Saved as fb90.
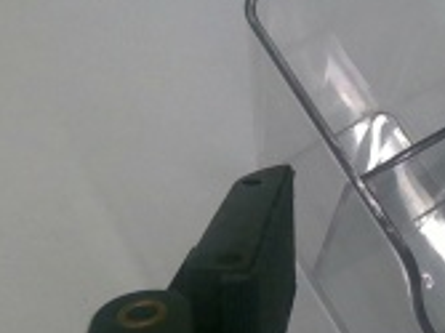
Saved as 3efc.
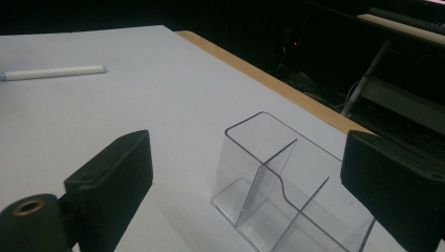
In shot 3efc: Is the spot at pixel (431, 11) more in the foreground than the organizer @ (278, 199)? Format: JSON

{"result": false}

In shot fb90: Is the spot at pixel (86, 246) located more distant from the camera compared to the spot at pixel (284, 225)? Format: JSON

{"result": true}

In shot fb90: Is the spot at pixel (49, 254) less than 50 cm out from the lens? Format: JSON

{"result": true}

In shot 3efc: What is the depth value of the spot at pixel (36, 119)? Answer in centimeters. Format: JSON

{"result_cm": 30.3}

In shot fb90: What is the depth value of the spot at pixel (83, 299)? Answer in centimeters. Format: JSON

{"result_cm": 19.8}

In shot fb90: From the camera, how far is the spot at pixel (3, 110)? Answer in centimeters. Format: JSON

{"result_cm": 22.4}

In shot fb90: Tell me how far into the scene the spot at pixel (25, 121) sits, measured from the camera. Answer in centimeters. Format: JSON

{"result_cm": 22.2}

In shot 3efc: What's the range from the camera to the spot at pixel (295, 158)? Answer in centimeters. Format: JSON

{"result_cm": 22.6}

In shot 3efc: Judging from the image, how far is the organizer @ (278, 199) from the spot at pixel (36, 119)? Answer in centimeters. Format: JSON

{"result_cm": 32.6}

